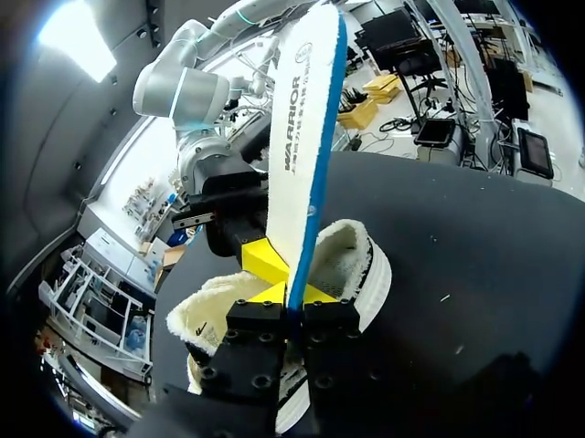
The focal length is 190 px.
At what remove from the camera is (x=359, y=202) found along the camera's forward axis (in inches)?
8.96

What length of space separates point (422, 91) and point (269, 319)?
2.647 metres

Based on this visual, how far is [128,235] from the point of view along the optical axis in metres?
3.332

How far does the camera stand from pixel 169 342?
0.295 m

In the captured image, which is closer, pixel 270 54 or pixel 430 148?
pixel 430 148

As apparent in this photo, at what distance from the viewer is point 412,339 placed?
0.099 m

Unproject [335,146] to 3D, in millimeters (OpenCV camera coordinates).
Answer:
(384, -646, 1727)

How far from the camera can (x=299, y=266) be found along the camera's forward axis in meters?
0.086

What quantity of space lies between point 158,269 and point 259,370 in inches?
66.51

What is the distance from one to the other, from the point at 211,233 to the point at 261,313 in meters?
0.154

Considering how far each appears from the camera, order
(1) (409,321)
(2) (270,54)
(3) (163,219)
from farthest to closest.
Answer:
(3) (163,219) > (2) (270,54) > (1) (409,321)

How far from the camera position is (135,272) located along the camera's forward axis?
9.252 feet

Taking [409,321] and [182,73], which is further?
[182,73]

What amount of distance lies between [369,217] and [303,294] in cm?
14.2

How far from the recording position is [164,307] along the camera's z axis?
16.73 inches

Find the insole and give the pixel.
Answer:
[302, 136]

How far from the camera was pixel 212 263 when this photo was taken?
0.383 meters

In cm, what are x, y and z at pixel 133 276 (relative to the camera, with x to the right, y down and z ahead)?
(-316.9, 123.8, 268.0)
